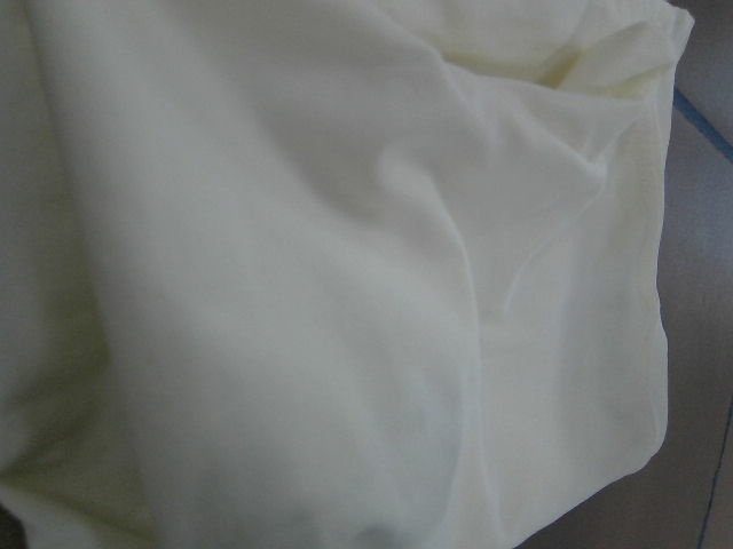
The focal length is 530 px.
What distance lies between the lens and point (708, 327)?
1.369ft

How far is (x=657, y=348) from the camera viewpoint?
0.348 metres

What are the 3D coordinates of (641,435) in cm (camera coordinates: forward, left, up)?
(34.6, -17.9, -10.3)

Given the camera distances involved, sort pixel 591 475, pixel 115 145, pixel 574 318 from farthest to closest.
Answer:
1. pixel 591 475
2. pixel 574 318
3. pixel 115 145

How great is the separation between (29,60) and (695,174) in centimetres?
38.8

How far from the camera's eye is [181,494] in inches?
5.25

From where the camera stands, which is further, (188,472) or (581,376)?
(581,376)

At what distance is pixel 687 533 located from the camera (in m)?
0.454

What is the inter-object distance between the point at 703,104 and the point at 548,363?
0.734ft

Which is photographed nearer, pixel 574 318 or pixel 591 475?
pixel 574 318

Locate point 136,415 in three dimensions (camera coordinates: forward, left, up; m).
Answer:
(0.132, 0.057, -0.034)

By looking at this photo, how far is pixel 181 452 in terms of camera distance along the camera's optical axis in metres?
0.132

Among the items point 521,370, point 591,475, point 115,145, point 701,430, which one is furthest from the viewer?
point 701,430

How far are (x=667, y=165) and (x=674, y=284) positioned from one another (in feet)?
0.274

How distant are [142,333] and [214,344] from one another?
0.017 meters

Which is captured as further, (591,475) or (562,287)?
(591,475)

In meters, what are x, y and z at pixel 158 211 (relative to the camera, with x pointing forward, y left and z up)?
(0.131, 0.051, 0.016)

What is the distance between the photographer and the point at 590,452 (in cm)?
31.7

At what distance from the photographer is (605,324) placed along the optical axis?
0.313 meters

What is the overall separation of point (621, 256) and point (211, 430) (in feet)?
0.861

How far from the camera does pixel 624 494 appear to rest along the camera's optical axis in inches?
14.24

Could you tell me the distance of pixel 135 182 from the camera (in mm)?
128

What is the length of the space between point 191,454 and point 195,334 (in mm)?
30
